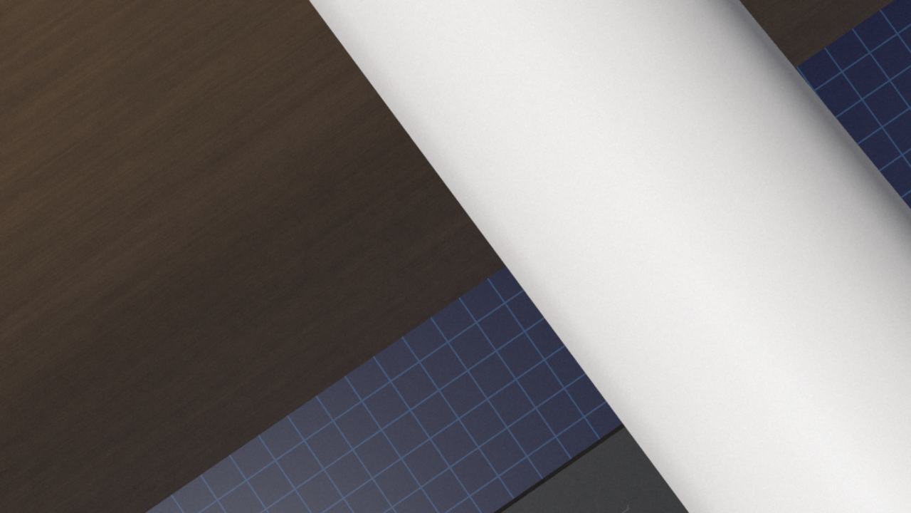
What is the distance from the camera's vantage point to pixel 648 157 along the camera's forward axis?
493 millimetres

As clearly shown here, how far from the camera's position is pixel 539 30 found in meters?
0.505

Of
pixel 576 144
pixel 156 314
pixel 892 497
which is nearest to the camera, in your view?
pixel 892 497

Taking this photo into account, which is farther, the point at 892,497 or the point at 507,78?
the point at 507,78

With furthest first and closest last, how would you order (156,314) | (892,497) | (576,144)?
(156,314), (576,144), (892,497)

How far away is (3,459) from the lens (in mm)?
1502

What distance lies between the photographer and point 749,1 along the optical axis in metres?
1.705

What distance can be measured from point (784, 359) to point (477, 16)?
88 mm

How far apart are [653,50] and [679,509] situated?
2.278 feet

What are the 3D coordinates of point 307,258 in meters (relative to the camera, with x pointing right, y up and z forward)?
(-0.082, -0.001, 1.533)

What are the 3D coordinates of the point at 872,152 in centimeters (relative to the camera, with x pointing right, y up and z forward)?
(32.5, 8.1, 215.7)

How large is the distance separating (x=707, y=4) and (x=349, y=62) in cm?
65.1

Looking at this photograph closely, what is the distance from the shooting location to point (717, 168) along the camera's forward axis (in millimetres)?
490

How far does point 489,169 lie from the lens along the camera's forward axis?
0.513 metres

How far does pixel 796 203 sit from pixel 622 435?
27.52 inches

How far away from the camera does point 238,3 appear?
96.2 cm

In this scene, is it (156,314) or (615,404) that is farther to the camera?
(156,314)

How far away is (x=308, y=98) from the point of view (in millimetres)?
1169

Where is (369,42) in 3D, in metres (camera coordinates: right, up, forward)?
(-0.016, 0.041, 0.530)

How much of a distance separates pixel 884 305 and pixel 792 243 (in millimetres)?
19

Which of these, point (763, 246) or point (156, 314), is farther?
point (156, 314)

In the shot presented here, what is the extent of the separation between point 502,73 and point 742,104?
0.045m

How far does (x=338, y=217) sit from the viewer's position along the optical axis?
4.845 ft
